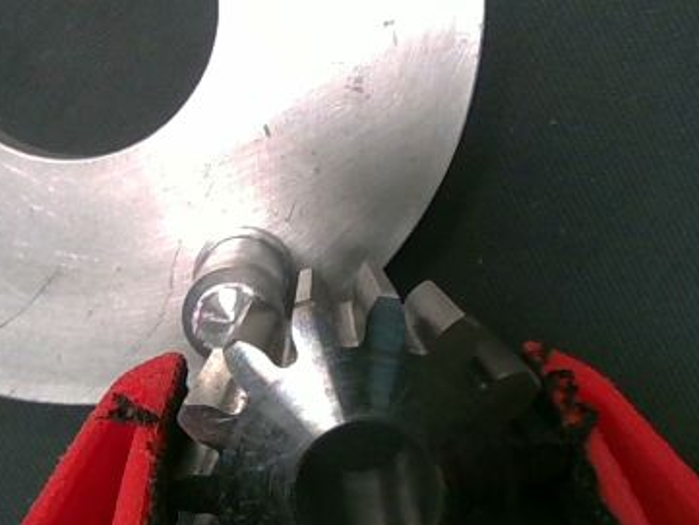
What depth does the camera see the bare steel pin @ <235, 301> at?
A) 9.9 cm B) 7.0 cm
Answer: A
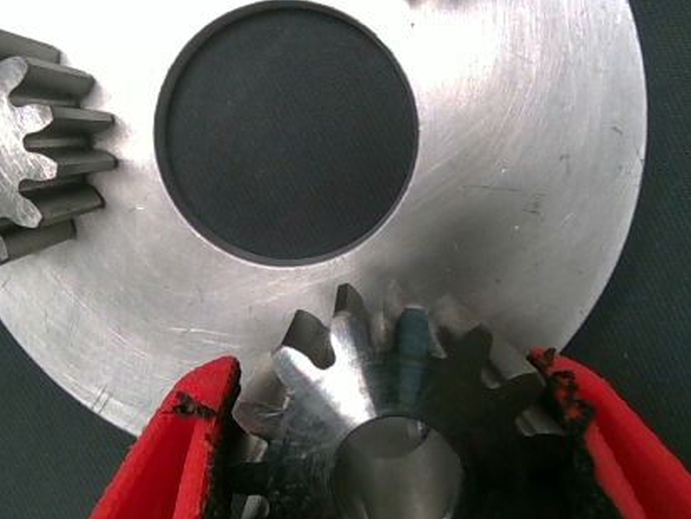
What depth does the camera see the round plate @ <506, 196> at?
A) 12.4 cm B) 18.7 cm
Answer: A
